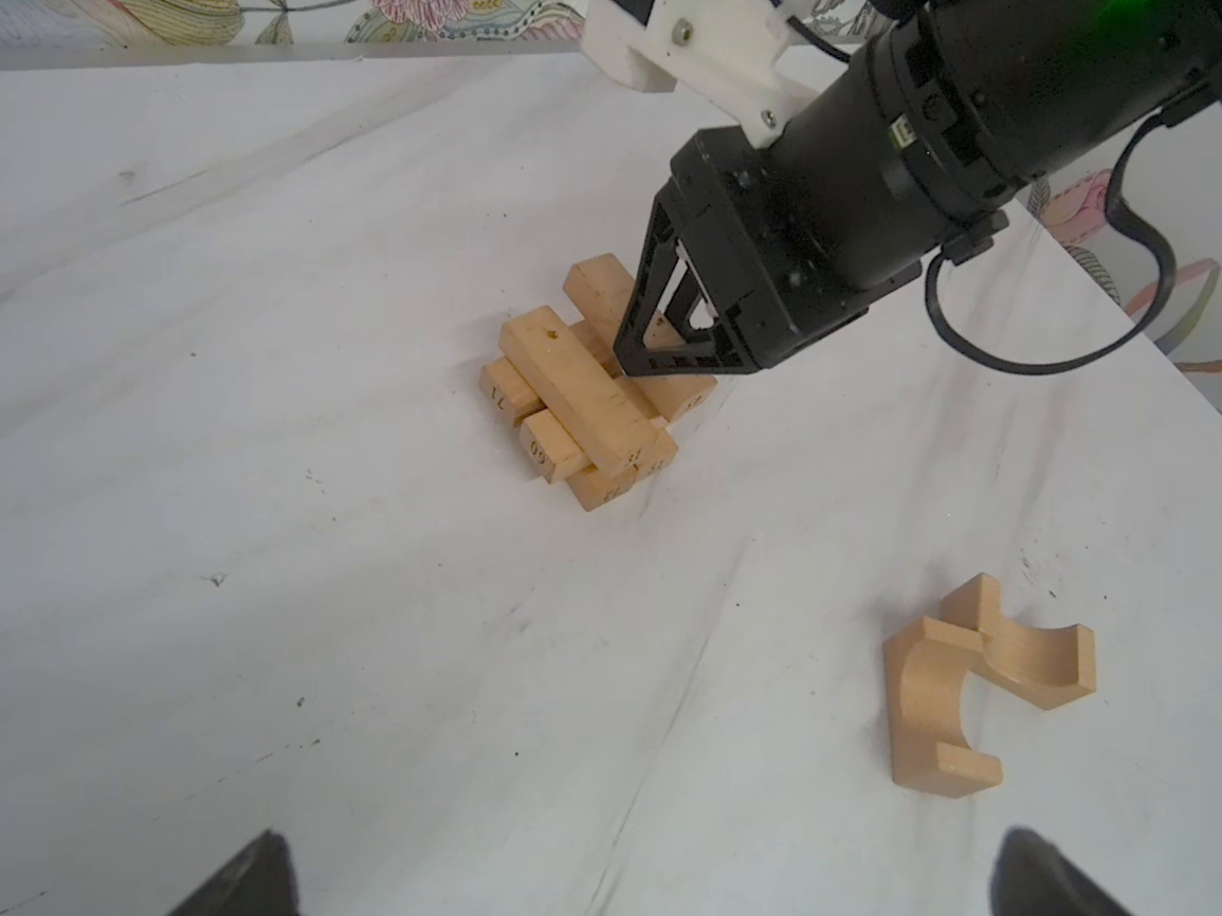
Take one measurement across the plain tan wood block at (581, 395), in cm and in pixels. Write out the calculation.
Physical span ~ 7.8 cm
Edges: (515, 318), (639, 462)
Span in pixels = sqrt((639 - 515)**2 + (462 - 318)**2) = 190 px
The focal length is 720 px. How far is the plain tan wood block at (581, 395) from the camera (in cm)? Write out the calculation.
Distance = focal length * physical span / span in pixels = 720 * 7.8 / 190 = 29.6 cm
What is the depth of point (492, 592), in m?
0.282
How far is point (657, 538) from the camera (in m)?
0.319
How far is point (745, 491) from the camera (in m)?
0.347
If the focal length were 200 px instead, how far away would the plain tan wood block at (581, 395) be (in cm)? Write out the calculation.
Distance = focal length * physical span / span in pixels = 200 * 7.8 / 190 = 8.2 cm
